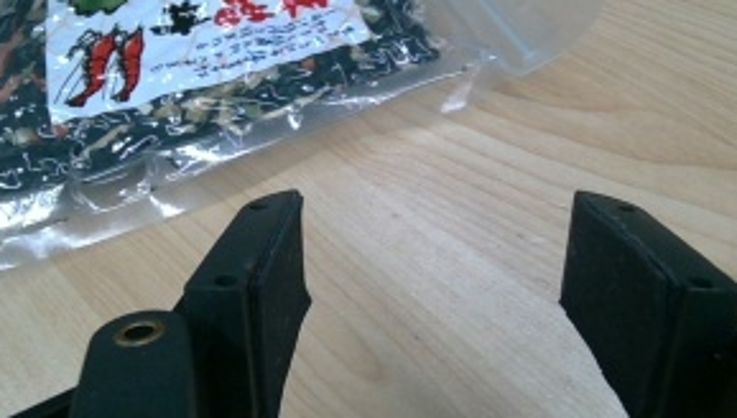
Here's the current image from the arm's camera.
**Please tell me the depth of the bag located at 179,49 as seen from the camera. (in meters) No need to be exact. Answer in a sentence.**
The camera sees the bag located at 179,49 at a depth of 0.21 meters.

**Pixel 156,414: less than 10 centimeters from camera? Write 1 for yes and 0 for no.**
1

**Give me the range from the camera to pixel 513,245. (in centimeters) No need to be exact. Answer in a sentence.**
From where the picture was taken, pixel 513,245 is about 17 centimeters away.

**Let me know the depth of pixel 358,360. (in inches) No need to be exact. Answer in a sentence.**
From the lens, pixel 358,360 is about 6 inches away.

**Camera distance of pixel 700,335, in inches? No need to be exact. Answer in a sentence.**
Pixel 700,335 appears at a camera distance of 3 inches.

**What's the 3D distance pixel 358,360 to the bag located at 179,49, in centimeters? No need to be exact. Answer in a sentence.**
Between pixel 358,360 and the bag located at 179,49, the distance is 14 centimeters.

